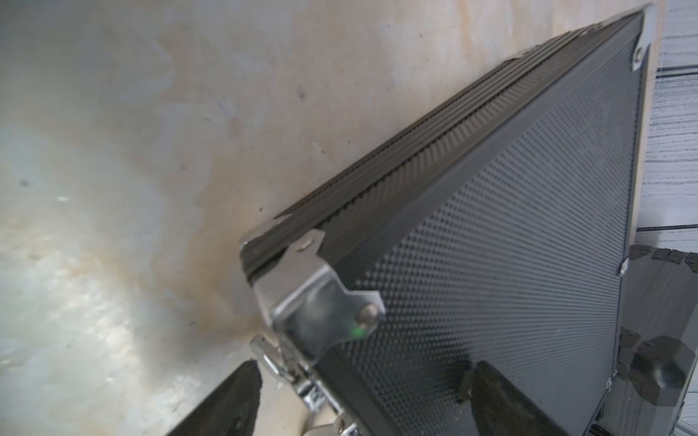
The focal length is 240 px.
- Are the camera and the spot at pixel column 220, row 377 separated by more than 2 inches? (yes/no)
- yes
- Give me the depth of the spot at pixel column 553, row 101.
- around 3.7 inches
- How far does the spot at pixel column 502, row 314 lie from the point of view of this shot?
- around 4.0 inches
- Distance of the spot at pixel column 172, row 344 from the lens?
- around 3.5 inches
